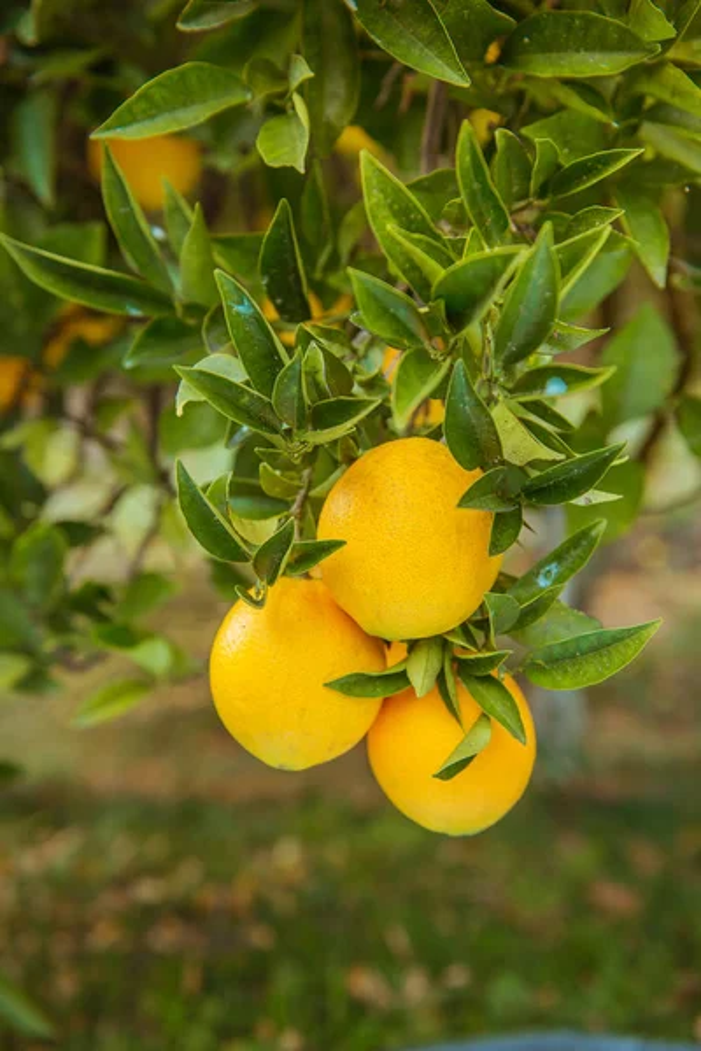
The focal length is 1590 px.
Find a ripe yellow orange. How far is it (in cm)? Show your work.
Location: (407, 542)
Edges: (395, 442), (417, 638)
Apparent span = √((417 - 395)² + (638 - 442)²) = 197 px
Real span ≈ 7.7 cm
Depth = focal length × real span / apparent span = 1590 × 7.7 / 197 = 62.1 cm
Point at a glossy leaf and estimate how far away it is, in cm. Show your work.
Location: (176, 102)
Edges: (93, 132), (239, 79)
Apparent span = √((239 - 93)² + (132 - 79)²) = 155 px
Real span ≈ 6.6 cm
Depth = focal length × real span / apparent span = 1590 × 6.6 / 155 = 67.7 cm
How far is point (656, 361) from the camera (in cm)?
90.5
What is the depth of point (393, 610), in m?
0.62
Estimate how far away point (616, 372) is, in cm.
89.3
